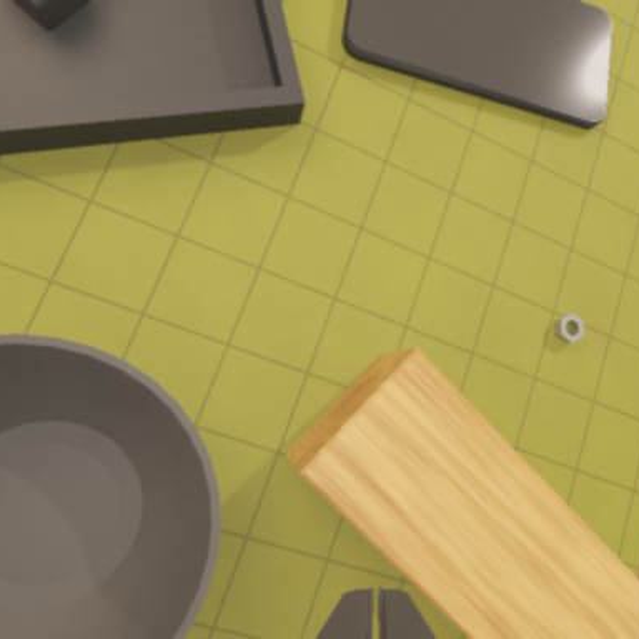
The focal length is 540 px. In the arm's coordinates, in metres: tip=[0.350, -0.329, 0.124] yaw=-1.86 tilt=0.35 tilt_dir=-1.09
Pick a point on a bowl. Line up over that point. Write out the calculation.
Bowl: pixel (82, 496)
Where the gripper would land: (287, 467)
Error right in the image ~ -0.077 m
Error up in the image ~ -0.007 m
Image right, in the arm's axes = (cos(yaw), sin(yaw)) = (cos(-1.86), sin(-1.86)) = (-0.285, -0.958)
Image up, in the arm's axes = (-sin(yaw), cos(yaw)) = (0.958, -0.285)
Move = error right * image right + error up * image up = -0.077 * (-0.285, -0.958) + (-0.007) * (0.958, -0.285) = (0.015, 0.076) m
Target = tip + move = (0.350, -0.329) + (0.015, 0.076) = (0.365, -0.253) m
Distance to move = sqrt(0.015**2 + 0.076**2) = 0.077 m
Lined up already (within 0.02 m)? 0.077 >= 0.02, so no
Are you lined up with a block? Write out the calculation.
Block: pixel (465, 511)
Where the gripper would land: (287, 467)
Error right in the image ~ 0.059 m
Error up in the image ~ -0.010 m
Image right, in the arm's axes = (cos(yaw), sin(yaw)) = (cos(-1.86), sin(-1.86)) = (-0.285, -0.958)
Image up, in the arm's axes = (-sin(yaw), cos(yaw)) = (0.958, -0.285)
Move = error right * image right + error up * image up = 0.059 * (-0.285, -0.958) + (-0.010) * (0.958, -0.285) = (-0.026, -0.054) m
Target = tip + move = (0.350, -0.329) + (-0.026, -0.054) = (0.324, -0.383) m
Distance to move = sqrt((-0.026)**2 + (-0.054)**2) = 0.060 m
Lined up (within 0.02 m)? 0.060 >= 0.02, so no
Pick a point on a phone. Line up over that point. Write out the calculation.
Phone: pixel (493, 50)
Where the gripper would land: (287, 467)
Error right in the image ~ 0.098 m
Error up in the image ~ 0.206 m
Image right, in the arm's axes = (cos(yaw), sin(yaw)) = (cos(-1.86), sin(-1.86)) = (-0.285, -0.958)
Image up, in the arm's axes = (-sin(yaw), cos(yaw)) = (0.958, -0.285)
Move = error right * image right + error up * image up = 0.098 * (-0.285, -0.958) + 0.206 * (0.958, -0.285) = (0.169, -0.153) m
Target = tip + move = (0.350, -0.329) + (0.169, -0.153) = (0.519, -0.482) m
Distance to move = sqrt(0.169**2 + (-0.153)**2) = 0.228 m
Lined up already (within 0.02 m)? 0.228 >= 0.02, so no
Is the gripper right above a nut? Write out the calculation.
Nut: pixel (574, 328)
Where the gripper would land: (287, 467)
Error right in the image ~ 0.144 m
Error up in the image ~ 0.065 m
Image right, in the arm's axes = (cos(yaw), sin(yaw)) = (cos(-1.86), sin(-1.86)) = (-0.285, -0.958)
Image up, in the arm's axes = (-sin(yaw), cos(yaw)) = (0.958, -0.285)
Move = error right * image right + error up * image up = 0.144 * (-0.285, -0.958) + 0.065 * (0.958, -0.285) = (0.021, -0.156) m
Target = tip + move = (0.350, -0.329) + (0.021, -0.156) = (0.371, -0.485) m
Distance to move = sqrt(0.021**2 + (-0.156)**2) = 0.157 m
Lined up (within 0.02 m)? 0.157 >= 0.02, so no
